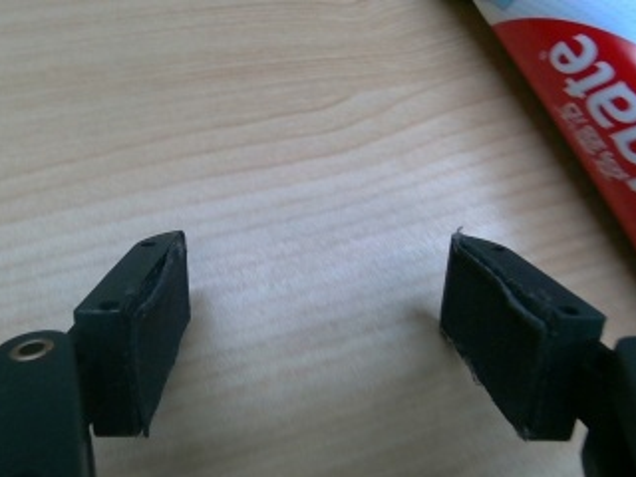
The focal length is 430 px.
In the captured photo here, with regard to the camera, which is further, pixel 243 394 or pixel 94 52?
pixel 94 52

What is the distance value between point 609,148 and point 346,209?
67 millimetres

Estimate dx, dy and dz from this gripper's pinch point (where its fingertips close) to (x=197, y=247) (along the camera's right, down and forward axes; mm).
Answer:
(-31, -5, 0)

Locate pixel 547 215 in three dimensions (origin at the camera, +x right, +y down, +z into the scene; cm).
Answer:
(6.6, -0.7, 13.0)

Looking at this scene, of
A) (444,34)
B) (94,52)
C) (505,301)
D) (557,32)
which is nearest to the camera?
(505,301)

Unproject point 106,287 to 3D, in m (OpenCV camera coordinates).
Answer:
(-0.035, 0.008, 0.068)

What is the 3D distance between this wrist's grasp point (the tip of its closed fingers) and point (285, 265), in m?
0.007

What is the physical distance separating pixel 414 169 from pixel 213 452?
0.309 feet

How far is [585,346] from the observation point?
0.067 meters

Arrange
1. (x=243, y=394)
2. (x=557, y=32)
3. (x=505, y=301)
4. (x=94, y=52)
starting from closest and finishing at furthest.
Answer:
(x=505, y=301) < (x=243, y=394) < (x=557, y=32) < (x=94, y=52)

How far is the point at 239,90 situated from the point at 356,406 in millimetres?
104

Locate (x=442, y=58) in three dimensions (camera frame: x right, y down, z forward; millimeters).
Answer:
(44, -64, 159)

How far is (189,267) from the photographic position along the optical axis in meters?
0.111

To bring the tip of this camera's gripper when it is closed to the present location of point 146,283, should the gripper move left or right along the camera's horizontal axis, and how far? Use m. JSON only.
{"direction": "left", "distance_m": 0.028}

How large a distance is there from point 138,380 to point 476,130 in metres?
0.125

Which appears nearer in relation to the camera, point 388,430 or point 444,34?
point 388,430

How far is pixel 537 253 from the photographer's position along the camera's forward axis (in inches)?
4.88

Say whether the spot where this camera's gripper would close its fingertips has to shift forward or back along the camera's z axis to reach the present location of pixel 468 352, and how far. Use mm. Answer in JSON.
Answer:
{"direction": "back", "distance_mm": 27}

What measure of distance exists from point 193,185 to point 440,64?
98 mm

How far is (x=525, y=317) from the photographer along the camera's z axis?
7.1 centimetres

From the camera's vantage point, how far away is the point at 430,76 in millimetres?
154

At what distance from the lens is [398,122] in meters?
0.142

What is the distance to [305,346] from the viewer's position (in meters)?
0.105

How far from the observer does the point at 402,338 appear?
108 mm

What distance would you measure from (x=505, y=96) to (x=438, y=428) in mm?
111

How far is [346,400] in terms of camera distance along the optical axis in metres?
0.100

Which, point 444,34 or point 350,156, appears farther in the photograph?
point 444,34
